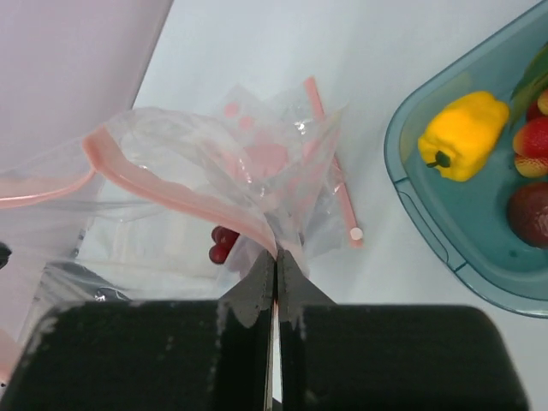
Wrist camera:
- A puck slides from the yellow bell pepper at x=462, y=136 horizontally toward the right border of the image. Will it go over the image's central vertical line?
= no
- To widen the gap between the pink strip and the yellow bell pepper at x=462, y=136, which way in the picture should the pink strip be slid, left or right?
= left
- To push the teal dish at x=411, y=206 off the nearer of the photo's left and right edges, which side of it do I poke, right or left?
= left
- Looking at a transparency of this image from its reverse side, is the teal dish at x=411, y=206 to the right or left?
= left
